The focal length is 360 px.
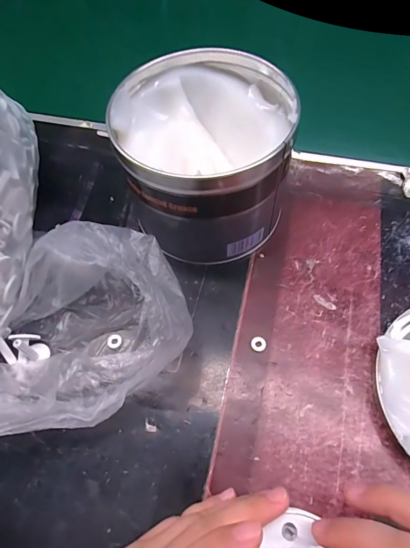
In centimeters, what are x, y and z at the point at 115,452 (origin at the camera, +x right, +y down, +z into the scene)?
(-5.8, 11.6, 23.6)

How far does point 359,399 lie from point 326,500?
0.066 meters

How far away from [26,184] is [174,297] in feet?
0.480

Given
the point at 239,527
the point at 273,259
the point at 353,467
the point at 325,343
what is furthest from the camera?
the point at 273,259

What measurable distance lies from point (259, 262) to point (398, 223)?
12.7 centimetres

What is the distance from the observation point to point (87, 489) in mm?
228

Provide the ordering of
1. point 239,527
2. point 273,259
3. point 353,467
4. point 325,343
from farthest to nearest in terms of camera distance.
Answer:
point 273,259 > point 325,343 > point 353,467 > point 239,527

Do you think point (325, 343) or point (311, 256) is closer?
point (325, 343)

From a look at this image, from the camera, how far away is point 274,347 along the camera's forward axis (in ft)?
0.860

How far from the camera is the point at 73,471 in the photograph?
0.233 m

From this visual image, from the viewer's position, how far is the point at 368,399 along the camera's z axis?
0.244m

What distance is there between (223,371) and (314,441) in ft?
0.241

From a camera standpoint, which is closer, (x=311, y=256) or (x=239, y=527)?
(x=239, y=527)

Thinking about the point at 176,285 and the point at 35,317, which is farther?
the point at 35,317

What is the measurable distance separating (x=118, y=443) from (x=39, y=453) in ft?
0.176

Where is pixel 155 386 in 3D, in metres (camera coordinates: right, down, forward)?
(-0.035, 0.078, 0.253)

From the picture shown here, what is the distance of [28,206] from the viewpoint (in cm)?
26.8

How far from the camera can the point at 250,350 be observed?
26.1cm

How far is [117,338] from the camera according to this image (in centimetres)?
26.9

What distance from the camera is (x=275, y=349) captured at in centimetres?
26.1

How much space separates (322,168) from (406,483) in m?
0.260

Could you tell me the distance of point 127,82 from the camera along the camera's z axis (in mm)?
257

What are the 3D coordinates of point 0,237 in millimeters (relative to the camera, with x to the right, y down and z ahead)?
(-139, -25, 245)
